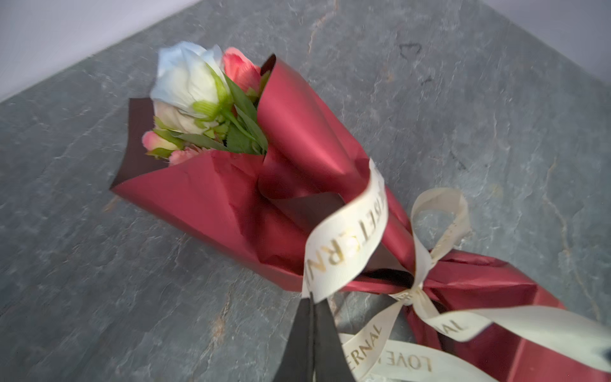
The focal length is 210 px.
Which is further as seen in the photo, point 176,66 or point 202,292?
point 202,292

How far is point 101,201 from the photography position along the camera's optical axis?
232 millimetres

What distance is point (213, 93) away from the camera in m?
0.202

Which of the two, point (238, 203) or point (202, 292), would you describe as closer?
point (238, 203)

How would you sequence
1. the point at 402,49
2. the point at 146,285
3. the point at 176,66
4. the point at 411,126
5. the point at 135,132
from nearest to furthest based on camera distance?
the point at 176,66, the point at 146,285, the point at 135,132, the point at 411,126, the point at 402,49

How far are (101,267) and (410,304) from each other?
0.300m

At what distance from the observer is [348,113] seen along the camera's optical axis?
30.6 centimetres

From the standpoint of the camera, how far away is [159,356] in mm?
194

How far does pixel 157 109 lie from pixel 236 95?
8.5cm

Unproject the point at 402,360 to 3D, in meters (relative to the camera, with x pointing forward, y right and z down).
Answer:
(0.176, 0.076, 0.132)

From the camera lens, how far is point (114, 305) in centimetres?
20.3

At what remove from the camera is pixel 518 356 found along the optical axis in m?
0.160

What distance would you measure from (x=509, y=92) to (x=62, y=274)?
2.066 feet

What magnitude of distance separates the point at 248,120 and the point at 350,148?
103 millimetres

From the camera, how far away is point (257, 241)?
0.524 ft

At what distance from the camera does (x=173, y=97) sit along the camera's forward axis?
0.190 m

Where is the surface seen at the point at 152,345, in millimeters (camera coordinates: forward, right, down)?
(196, -144, 135)
